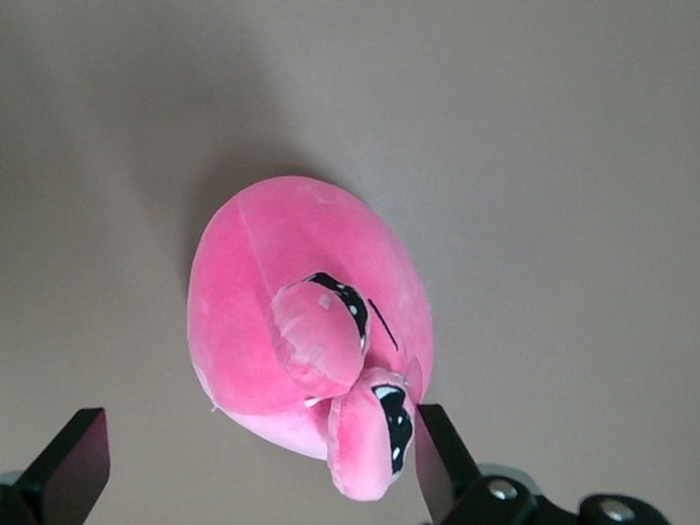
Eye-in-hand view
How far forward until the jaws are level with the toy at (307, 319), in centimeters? 4.8 centimetres
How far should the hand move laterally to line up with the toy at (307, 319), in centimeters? 1.6 centimetres to the right
